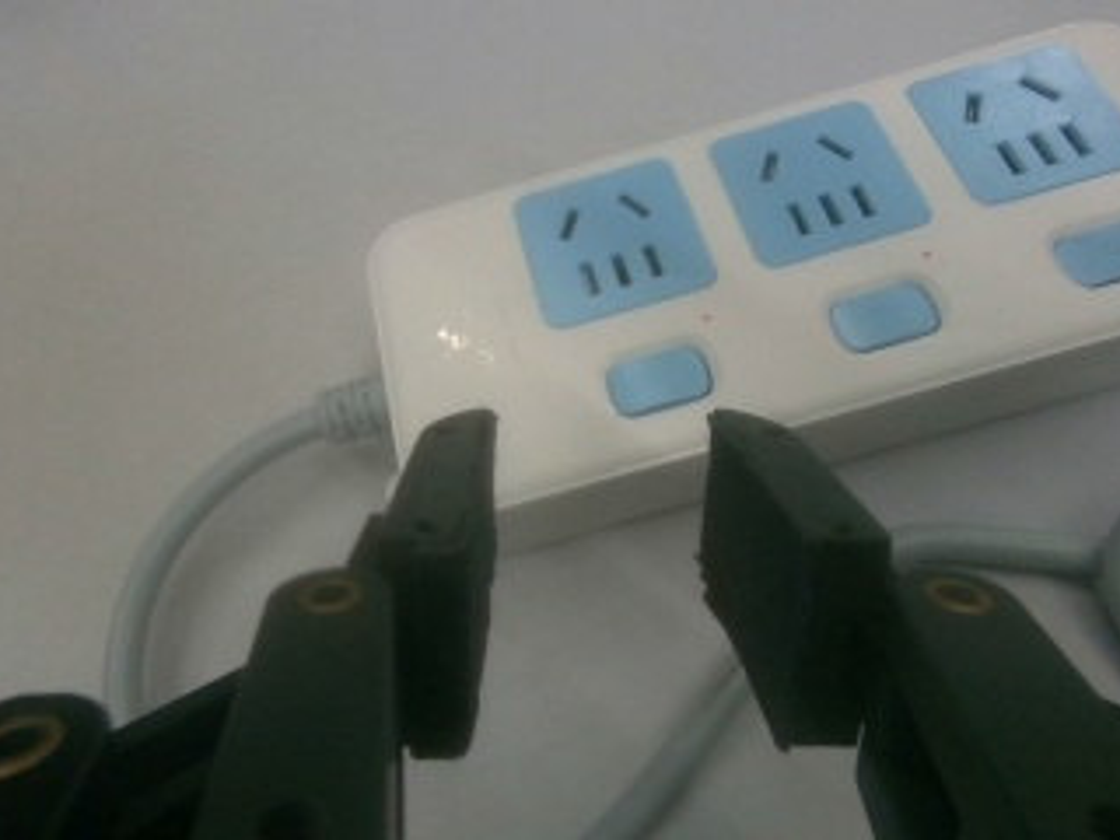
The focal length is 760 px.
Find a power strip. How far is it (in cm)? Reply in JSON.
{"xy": [950, 246], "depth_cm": 13.9}
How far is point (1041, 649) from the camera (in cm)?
6.2
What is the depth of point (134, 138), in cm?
22.8
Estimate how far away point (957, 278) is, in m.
0.137
